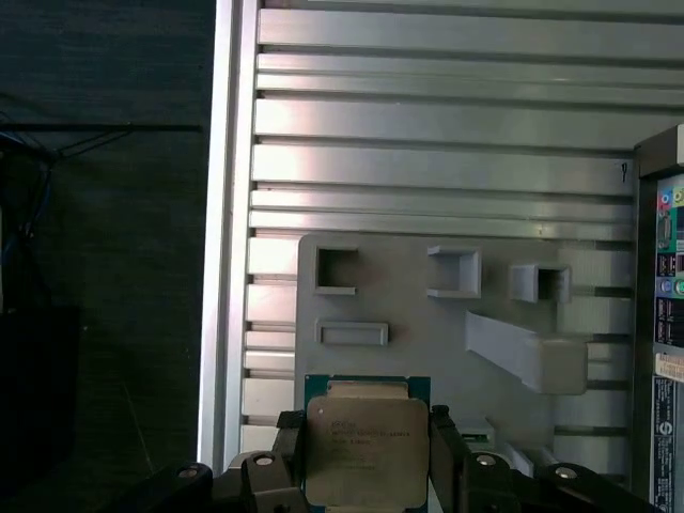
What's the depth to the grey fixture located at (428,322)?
About 0.353 m

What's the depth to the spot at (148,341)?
About 1.206 m

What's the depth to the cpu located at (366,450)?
About 0.147 m

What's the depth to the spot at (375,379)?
About 0.172 m

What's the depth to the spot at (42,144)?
About 1.150 m

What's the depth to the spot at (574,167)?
About 0.363 m

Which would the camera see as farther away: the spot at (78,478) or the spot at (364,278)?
The spot at (78,478)

